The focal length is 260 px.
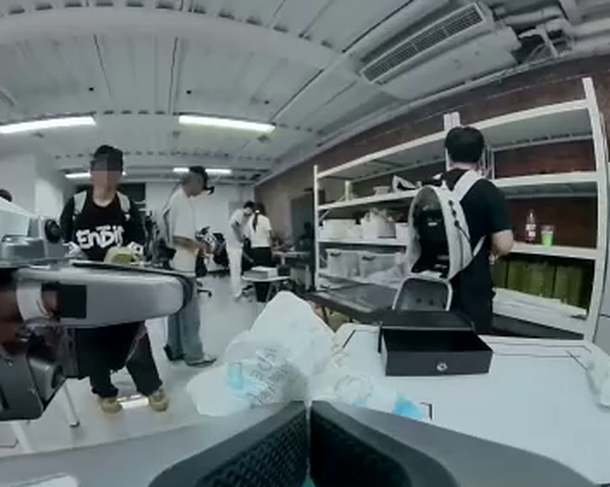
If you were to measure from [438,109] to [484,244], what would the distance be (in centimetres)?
211.9

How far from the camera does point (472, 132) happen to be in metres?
1.226

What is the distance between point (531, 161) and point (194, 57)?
329.2 centimetres

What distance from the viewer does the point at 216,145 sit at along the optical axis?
4.834 m

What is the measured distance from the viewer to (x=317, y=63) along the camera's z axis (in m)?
2.269

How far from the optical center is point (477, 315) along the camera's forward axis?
1.170 m

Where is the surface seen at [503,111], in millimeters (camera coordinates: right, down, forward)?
(1819, -1261, 1944)

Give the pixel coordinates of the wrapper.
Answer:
(268, 356)

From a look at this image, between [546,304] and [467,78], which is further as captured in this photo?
[467,78]

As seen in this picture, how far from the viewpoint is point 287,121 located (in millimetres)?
4082

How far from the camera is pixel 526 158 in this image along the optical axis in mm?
1795

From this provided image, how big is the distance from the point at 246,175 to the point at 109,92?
121.73 inches

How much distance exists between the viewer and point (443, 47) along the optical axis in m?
1.806

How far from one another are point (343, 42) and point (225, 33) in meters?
1.092

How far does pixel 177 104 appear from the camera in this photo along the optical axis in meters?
3.181

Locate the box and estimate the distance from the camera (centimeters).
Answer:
[436, 342], 60.3 centimeters

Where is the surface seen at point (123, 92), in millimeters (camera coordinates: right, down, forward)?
(-2196, -1872, 2612)

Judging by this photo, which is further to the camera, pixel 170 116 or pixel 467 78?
pixel 170 116

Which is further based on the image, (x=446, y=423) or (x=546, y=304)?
(x=546, y=304)
